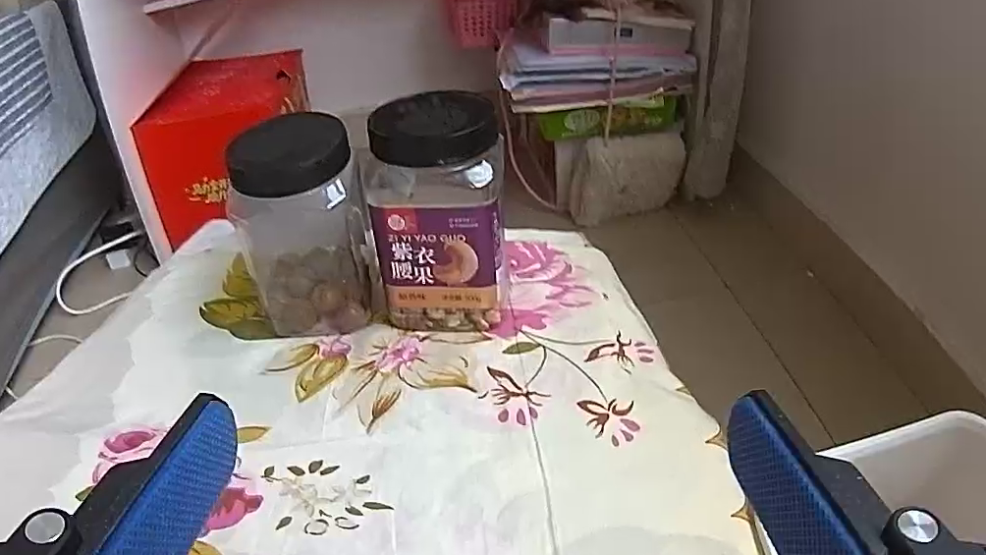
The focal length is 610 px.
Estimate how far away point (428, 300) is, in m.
0.460
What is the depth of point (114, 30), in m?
0.828
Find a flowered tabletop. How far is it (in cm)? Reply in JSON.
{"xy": [445, 474], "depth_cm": 36.5}
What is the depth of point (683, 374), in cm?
75.3
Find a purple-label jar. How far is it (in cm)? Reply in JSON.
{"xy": [437, 219], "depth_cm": 41.9}
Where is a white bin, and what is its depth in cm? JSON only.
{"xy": [948, 474], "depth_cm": 34.8}
